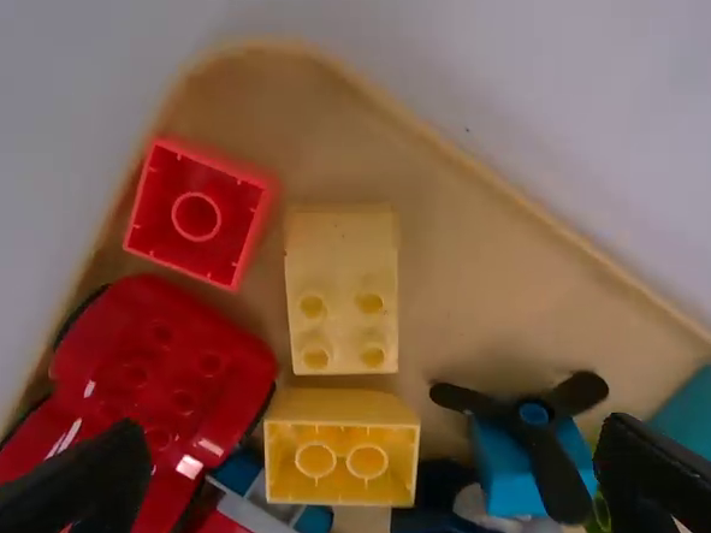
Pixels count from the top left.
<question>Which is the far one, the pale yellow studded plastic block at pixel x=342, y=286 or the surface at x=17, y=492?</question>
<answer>the pale yellow studded plastic block at pixel x=342, y=286</answer>
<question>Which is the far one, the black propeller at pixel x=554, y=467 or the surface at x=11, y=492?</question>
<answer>the black propeller at pixel x=554, y=467</answer>
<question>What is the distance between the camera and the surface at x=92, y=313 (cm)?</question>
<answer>14.2 cm</answer>
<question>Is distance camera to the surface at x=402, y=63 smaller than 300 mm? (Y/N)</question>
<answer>Y</answer>
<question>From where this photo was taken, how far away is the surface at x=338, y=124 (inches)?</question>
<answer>5.6 in</answer>
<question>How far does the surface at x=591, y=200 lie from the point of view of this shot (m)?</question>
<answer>0.148 m</answer>
